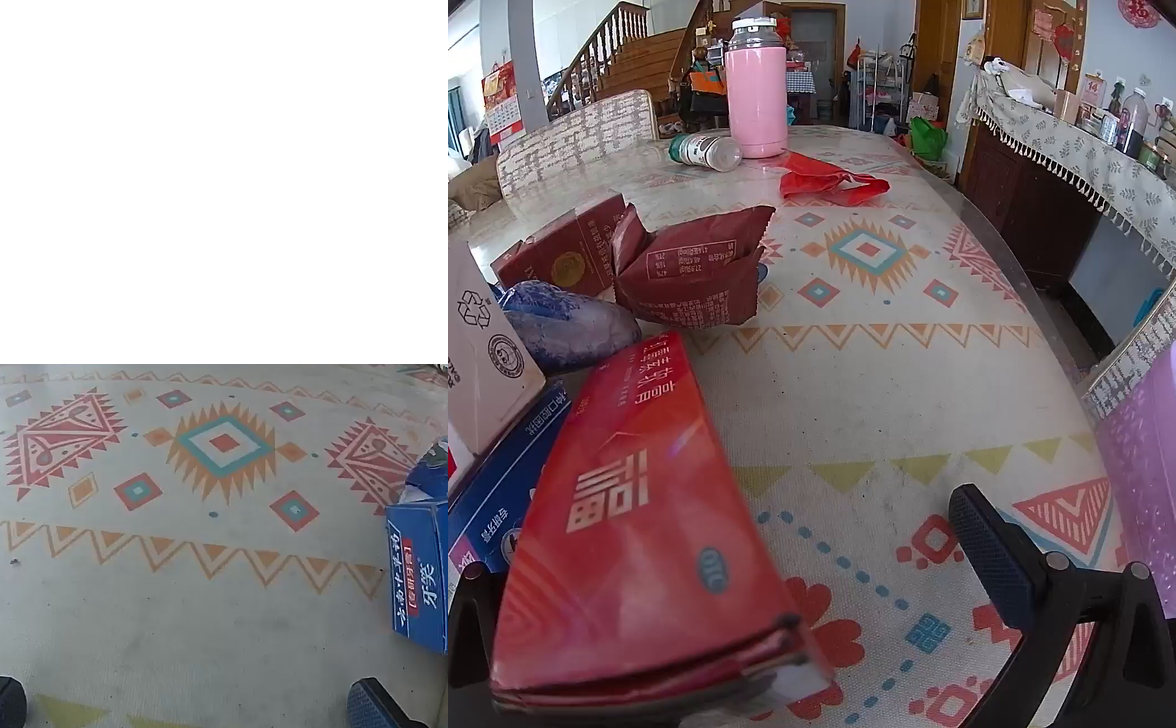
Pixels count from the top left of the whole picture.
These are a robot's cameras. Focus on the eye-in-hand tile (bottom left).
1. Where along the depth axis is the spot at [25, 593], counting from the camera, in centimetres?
Around 13.1cm
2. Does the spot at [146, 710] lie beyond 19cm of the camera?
Nope
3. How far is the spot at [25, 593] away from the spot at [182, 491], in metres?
Around 0.082m
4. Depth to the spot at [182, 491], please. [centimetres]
Around 17.1cm
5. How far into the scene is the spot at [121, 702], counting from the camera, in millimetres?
Around 108mm
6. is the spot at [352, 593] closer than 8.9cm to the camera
Nope
